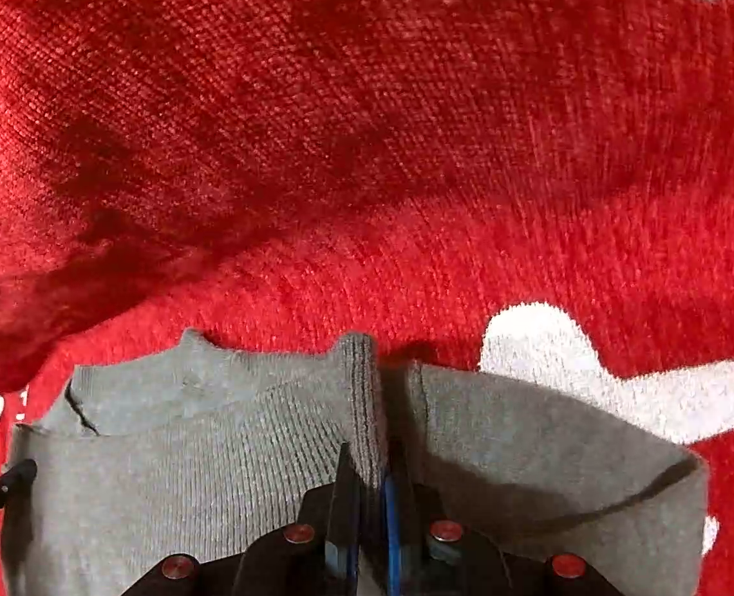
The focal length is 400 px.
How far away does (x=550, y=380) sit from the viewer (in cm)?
11.3

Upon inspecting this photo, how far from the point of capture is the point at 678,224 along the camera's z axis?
9.9 centimetres

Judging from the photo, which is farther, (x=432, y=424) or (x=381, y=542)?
(x=432, y=424)

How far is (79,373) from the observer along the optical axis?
8.07 inches

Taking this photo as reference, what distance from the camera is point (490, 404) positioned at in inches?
4.35

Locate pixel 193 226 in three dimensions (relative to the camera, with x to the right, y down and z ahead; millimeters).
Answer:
(-53, -23, 114)

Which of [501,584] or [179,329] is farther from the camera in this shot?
[179,329]

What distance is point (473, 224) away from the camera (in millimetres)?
119

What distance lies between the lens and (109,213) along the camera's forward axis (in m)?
0.10

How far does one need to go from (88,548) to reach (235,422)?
0.482ft

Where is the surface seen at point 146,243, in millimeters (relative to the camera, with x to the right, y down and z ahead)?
(-73, -20, 118)

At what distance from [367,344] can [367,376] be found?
0.01m

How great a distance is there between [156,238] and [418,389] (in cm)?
9.8

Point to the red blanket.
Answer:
(443, 143)

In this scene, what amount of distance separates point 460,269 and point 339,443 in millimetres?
68

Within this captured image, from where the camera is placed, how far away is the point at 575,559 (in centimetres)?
5.8

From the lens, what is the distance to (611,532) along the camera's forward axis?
0.08 m

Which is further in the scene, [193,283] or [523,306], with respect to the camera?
[193,283]
